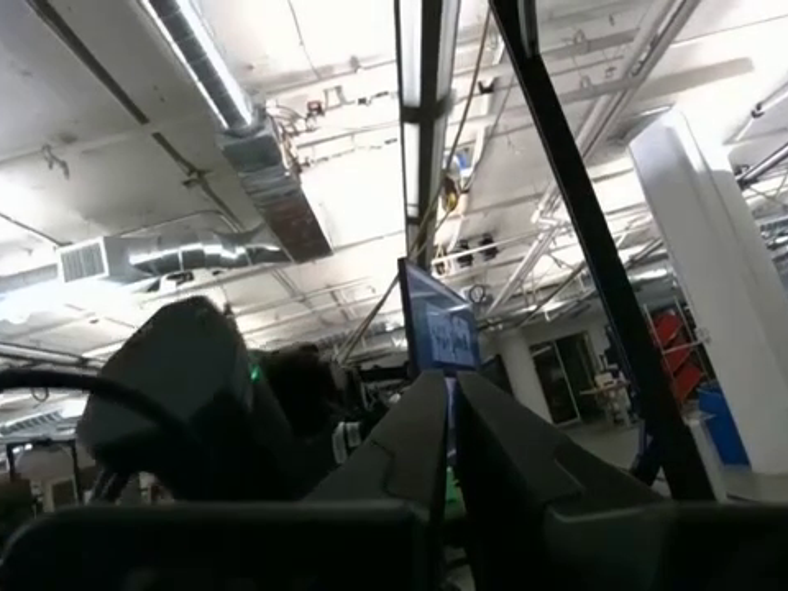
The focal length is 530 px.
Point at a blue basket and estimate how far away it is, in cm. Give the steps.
Location: (723, 432)
Opposite edges: (705, 387), (736, 465)
Span in the image = sqrt((736 - 705)^2 + (465 - 387)^2) = 84 px
Physical span ≈ 59.1 cm
Depth = focal length * physical span / span in the image = 530 * 59.1 / 84 = 372.9 cm
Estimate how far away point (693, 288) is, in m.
3.73
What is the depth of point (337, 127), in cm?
307.4
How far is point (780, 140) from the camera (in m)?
4.07
